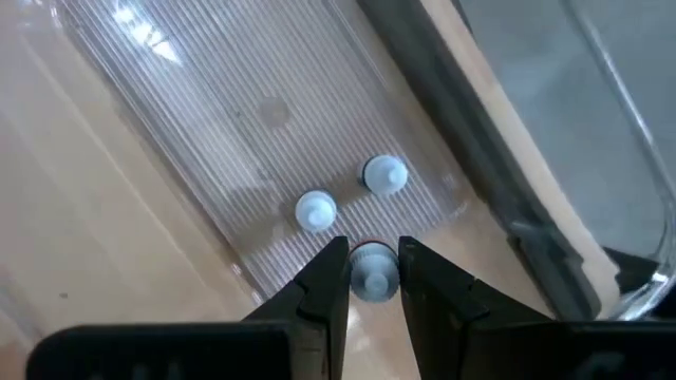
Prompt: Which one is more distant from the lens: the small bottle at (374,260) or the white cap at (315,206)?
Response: white cap

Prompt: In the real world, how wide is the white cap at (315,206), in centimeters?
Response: 2.2

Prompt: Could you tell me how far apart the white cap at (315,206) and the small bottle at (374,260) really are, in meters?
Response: 0.081

